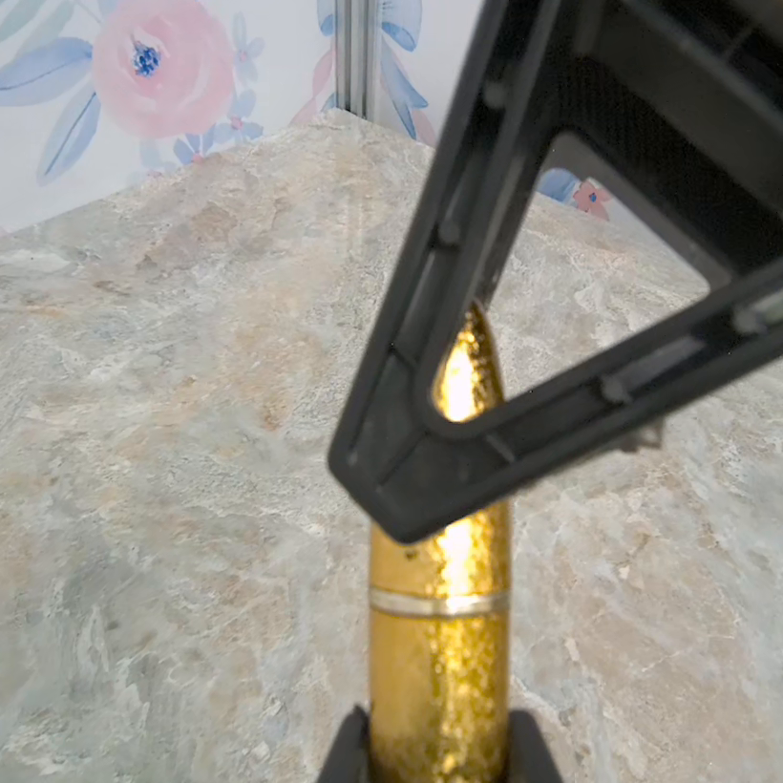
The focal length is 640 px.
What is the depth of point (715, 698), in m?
0.298
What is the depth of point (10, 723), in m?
0.260
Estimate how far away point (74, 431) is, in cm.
37.0
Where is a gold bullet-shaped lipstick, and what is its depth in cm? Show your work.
Pixel: (443, 580)
Edge pixels: (370, 704), (507, 704)
Size in the image = 507 − 370 = 137 px
Physical size ≈ 1.7 cm
Distance = focal length × physical size / size in the image = 640 × 1.7 / 137 = 7.9 cm
